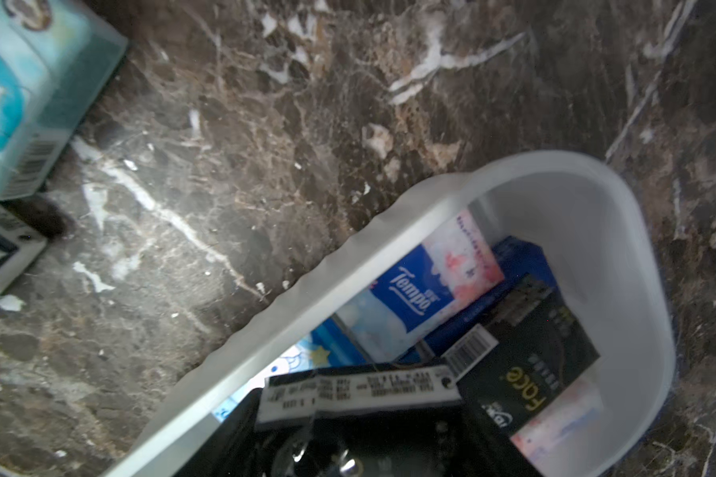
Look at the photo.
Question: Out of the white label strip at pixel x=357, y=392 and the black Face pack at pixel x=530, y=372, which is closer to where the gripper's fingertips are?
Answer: The white label strip

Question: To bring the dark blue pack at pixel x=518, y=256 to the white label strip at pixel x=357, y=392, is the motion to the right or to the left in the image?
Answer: Left

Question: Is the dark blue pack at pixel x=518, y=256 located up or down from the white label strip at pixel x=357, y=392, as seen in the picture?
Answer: Up

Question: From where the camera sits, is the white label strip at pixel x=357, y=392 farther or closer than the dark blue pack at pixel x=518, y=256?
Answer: Closer

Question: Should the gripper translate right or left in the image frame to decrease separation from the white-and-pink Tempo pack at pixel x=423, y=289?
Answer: Right

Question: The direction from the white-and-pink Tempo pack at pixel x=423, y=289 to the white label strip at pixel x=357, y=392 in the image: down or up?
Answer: Down

